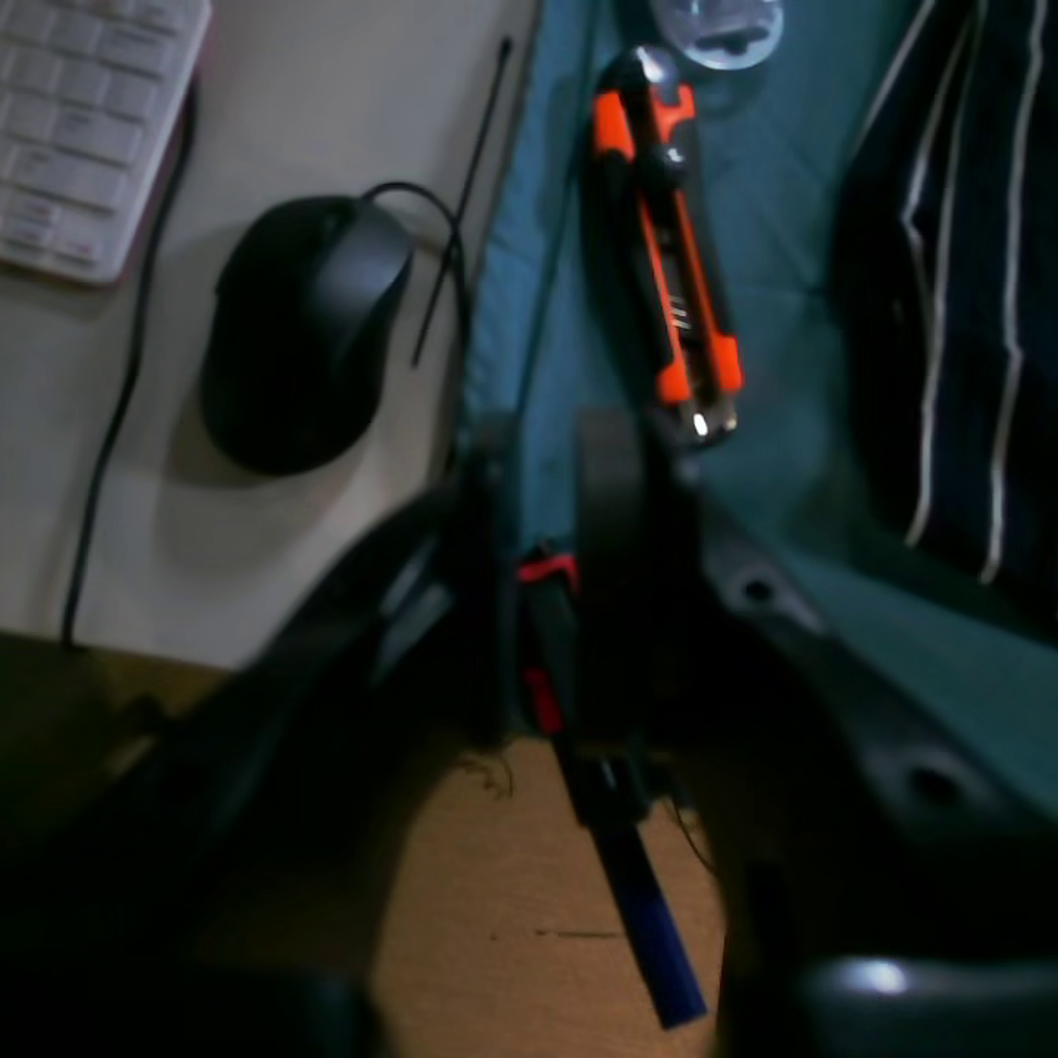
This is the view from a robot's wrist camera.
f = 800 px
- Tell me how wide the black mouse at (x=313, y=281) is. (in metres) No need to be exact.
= 0.06
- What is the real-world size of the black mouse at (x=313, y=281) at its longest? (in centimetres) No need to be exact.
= 10
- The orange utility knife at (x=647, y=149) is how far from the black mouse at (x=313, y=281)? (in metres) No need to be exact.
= 0.13
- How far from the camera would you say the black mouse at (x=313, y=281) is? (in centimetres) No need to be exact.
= 27
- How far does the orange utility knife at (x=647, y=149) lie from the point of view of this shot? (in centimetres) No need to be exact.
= 30
